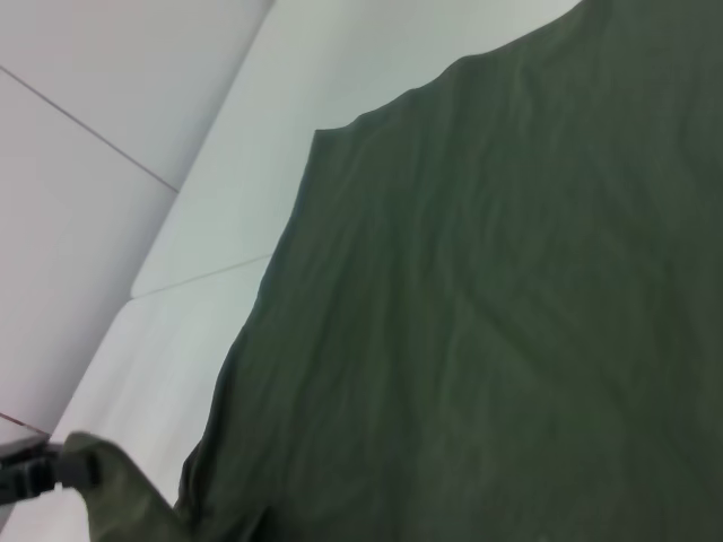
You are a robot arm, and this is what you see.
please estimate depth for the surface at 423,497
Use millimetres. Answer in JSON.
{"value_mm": 383}
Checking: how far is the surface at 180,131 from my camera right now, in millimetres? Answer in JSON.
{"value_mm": 1081}
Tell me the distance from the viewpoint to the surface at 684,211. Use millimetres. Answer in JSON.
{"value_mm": 358}
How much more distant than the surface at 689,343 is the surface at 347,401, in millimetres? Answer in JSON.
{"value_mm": 160}
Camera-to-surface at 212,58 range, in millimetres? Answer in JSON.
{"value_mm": 1128}
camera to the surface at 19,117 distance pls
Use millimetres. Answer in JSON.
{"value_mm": 931}
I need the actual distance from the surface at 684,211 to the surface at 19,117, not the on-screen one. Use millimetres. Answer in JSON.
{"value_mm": 872}
